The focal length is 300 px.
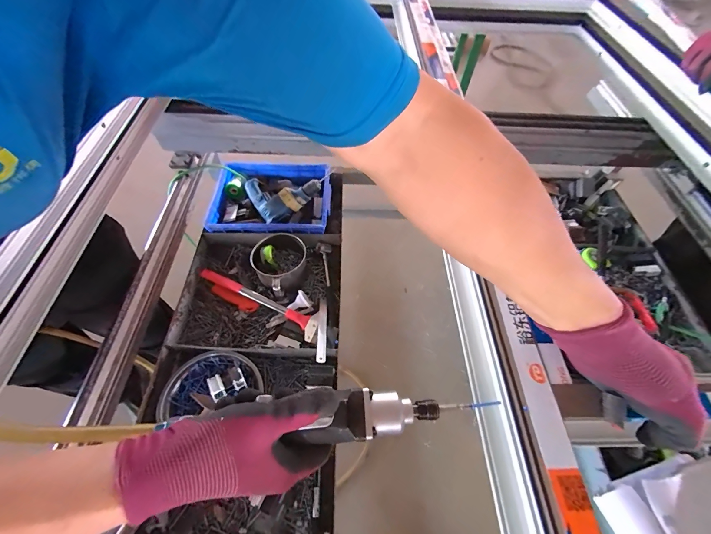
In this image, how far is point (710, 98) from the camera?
63.1 centimetres

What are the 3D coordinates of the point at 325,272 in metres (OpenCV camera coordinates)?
(-0.090, 0.014, 0.866)

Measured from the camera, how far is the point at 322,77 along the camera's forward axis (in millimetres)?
186

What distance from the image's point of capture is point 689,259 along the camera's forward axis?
2.909ft

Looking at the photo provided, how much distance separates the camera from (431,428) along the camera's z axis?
3.769 ft

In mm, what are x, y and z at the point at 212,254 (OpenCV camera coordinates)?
(-417, -38, 867)

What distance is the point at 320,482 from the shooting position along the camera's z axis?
61.6 cm

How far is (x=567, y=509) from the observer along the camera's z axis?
8.89 inches

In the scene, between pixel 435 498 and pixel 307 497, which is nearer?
pixel 307 497

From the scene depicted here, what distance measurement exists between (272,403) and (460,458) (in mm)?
1095

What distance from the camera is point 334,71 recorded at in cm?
18.5

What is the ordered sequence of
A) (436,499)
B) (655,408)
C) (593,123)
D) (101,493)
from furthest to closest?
(436,499) > (593,123) > (655,408) > (101,493)

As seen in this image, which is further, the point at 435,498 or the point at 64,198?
the point at 435,498

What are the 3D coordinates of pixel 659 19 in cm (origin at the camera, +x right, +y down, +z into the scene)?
(76.9, -62.6, 75.7)

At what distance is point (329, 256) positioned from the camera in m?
0.893

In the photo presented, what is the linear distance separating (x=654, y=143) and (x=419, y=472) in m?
1.235

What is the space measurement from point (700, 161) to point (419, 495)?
1.224 meters

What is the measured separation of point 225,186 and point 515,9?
1.103 meters

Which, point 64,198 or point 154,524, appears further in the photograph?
point 154,524

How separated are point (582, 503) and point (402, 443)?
1042mm

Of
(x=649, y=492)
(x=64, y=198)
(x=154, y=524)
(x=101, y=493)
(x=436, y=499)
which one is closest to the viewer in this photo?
(x=101, y=493)

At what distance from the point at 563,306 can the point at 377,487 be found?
1104 mm

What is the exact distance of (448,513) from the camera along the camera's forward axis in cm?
98.7
